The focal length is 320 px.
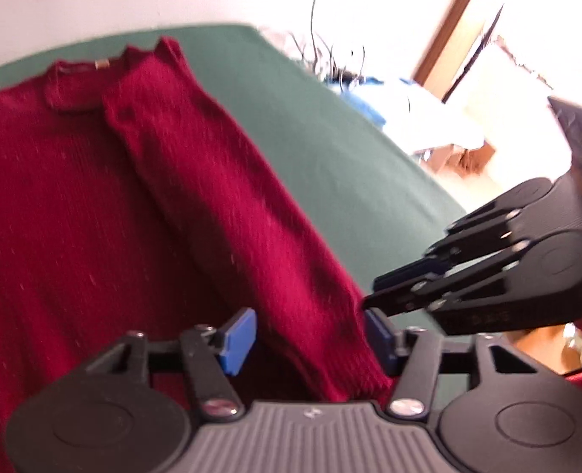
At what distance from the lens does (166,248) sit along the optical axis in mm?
218

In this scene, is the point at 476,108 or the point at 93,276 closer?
the point at 93,276

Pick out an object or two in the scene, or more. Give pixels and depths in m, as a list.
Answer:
- dark red knitted sweater (93, 210): 0.218 m
- green table cover (327, 134): 0.391 m

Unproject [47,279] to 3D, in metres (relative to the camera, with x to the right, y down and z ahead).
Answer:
(-0.171, 0.029, 0.172)

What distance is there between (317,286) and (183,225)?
0.350 feet

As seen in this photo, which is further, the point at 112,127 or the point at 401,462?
the point at 112,127

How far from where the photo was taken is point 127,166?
25.7 centimetres

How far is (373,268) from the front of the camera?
10.51 inches

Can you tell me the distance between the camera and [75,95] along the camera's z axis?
31.3 centimetres

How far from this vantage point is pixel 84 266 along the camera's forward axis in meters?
0.188

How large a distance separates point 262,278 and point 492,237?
14.4cm

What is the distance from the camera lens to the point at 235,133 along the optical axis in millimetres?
303

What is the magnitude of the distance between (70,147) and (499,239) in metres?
0.367

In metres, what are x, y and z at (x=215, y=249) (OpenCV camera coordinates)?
(-0.051, 0.008, 0.212)

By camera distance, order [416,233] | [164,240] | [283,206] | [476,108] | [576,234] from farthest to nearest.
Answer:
[476,108]
[416,233]
[283,206]
[164,240]
[576,234]

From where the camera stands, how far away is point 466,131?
94.5 centimetres

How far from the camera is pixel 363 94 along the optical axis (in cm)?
79.9

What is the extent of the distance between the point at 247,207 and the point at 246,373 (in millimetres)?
123
